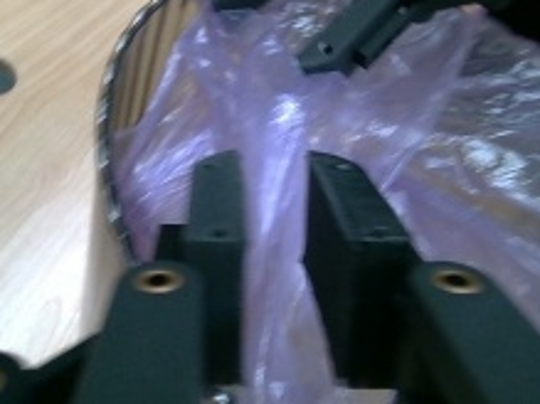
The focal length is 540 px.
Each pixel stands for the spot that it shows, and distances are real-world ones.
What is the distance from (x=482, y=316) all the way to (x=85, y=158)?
15.52 inches

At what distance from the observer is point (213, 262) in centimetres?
7.8

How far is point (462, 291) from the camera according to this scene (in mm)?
72

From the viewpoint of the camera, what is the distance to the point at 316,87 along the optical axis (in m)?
0.175

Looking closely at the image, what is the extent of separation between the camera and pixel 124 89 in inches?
6.21

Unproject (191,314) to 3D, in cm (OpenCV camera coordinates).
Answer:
(-1.0, 1.4, 6.6)

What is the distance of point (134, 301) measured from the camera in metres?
0.067

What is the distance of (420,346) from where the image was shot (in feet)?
0.234

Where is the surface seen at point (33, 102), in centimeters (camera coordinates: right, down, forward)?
(-19.8, -8.4, 42.9)

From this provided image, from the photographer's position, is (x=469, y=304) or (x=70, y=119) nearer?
(x=469, y=304)

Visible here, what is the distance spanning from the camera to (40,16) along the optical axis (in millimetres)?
485

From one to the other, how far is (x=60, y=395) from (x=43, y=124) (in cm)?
40.1

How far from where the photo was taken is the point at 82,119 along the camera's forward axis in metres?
0.438

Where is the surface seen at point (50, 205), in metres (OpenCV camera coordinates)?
(-0.163, 0.003, 0.385)

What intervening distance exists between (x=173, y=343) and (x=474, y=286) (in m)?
0.040

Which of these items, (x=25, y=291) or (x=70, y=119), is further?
(x=70, y=119)

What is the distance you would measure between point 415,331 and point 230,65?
4.88 inches

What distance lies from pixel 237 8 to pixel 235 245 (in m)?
0.123

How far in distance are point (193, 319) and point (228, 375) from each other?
22mm

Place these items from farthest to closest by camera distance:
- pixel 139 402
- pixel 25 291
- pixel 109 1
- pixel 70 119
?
pixel 109 1, pixel 70 119, pixel 25 291, pixel 139 402

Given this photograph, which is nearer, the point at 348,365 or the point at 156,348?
the point at 156,348

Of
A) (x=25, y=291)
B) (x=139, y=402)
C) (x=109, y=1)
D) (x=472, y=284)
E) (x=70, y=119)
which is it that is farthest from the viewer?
(x=109, y=1)

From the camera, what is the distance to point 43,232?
1.221ft
